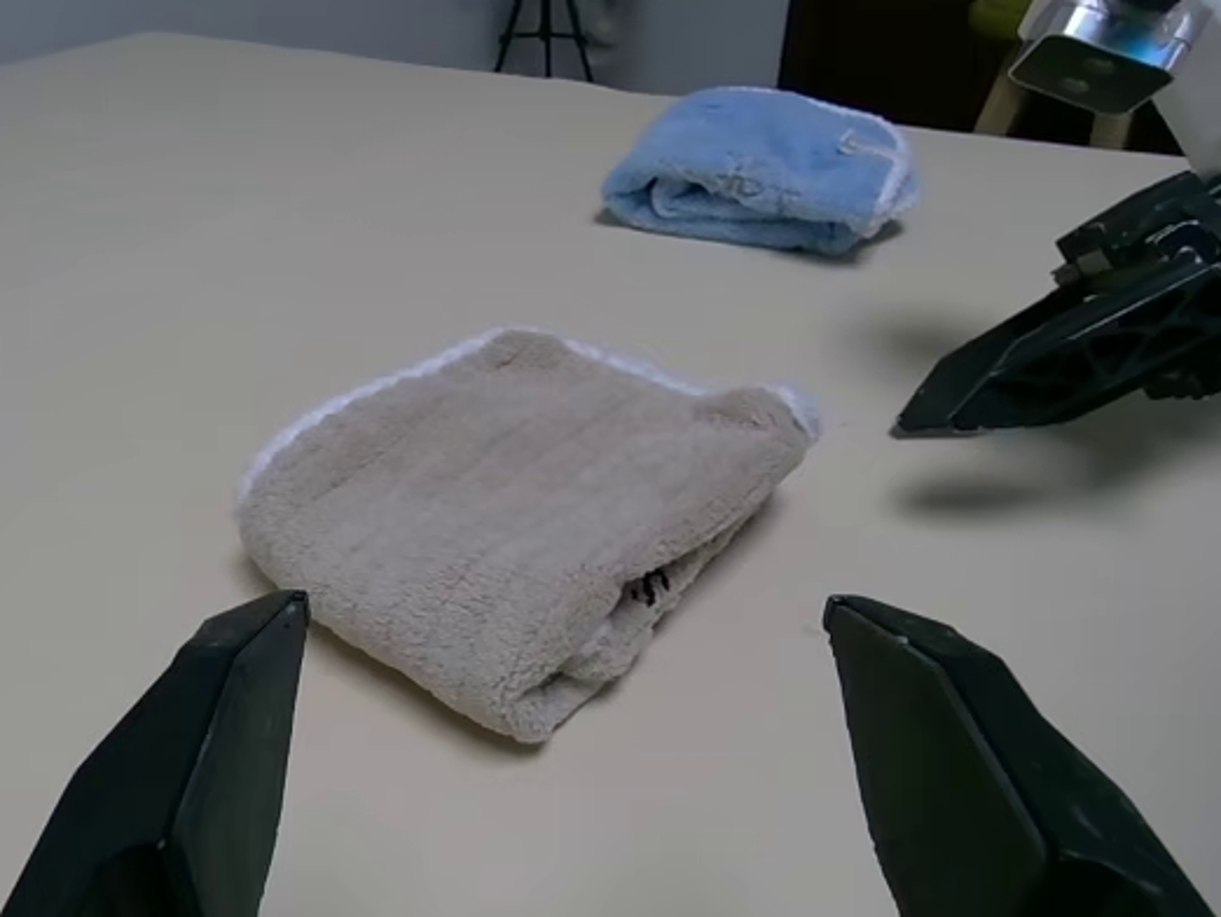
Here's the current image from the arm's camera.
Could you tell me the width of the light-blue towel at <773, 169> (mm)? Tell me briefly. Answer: The breadth of the light-blue towel at <773, 169> is about 163 mm.
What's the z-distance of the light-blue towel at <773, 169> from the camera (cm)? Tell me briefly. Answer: Measured from the camera, the light-blue towel at <773, 169> is 50.4 cm away.
